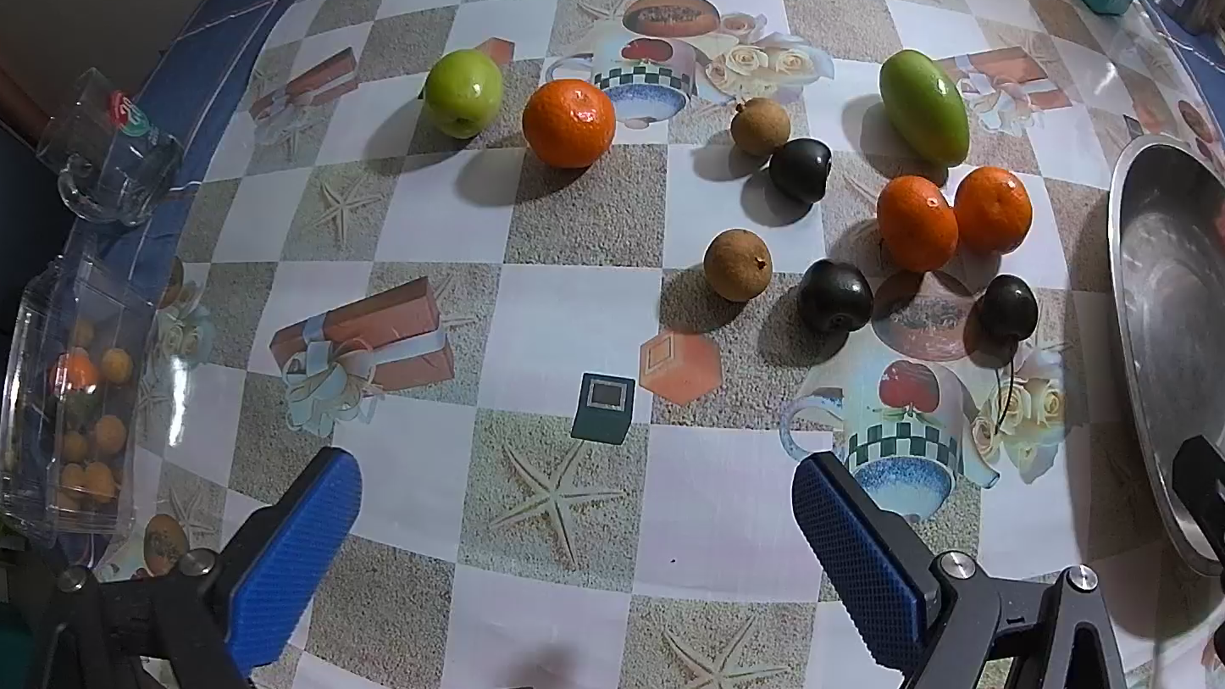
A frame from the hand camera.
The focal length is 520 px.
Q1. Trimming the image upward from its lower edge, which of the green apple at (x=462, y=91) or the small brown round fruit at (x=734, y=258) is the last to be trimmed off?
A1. The green apple.

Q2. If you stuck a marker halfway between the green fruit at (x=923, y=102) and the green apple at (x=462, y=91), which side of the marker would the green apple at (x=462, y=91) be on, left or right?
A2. Left.

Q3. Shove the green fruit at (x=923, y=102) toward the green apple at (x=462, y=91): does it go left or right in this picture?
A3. Left.

